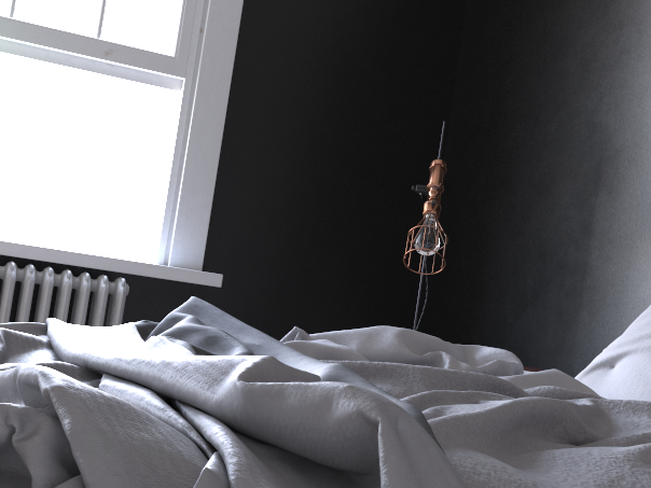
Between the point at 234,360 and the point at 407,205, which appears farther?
the point at 407,205

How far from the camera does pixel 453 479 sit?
1.06 meters

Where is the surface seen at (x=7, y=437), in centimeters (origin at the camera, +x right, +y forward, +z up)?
(-34, 103, -21)

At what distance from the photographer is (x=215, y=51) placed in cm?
506

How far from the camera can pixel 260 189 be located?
5299mm

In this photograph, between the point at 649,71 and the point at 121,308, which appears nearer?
the point at 649,71

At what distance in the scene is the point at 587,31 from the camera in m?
4.58

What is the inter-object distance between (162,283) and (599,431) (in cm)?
344

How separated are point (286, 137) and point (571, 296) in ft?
6.14

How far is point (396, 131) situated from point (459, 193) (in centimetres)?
52

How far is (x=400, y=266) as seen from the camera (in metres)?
5.62

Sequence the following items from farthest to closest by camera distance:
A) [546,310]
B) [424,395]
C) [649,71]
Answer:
[546,310] → [649,71] → [424,395]

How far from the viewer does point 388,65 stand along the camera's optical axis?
5.58m

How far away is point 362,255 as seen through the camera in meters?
5.53

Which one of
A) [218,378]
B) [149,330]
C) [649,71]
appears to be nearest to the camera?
[218,378]

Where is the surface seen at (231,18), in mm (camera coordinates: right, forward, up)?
(-500, 5092, 1193)

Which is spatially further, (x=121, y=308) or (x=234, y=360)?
(x=121, y=308)

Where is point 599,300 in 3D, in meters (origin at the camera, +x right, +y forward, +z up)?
(1.19, 4.17, -0.24)

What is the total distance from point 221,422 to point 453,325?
426 centimetres

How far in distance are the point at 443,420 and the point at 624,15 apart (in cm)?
340

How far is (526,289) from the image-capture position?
15.4 ft

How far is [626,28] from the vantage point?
14.1ft

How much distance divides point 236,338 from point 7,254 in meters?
2.70
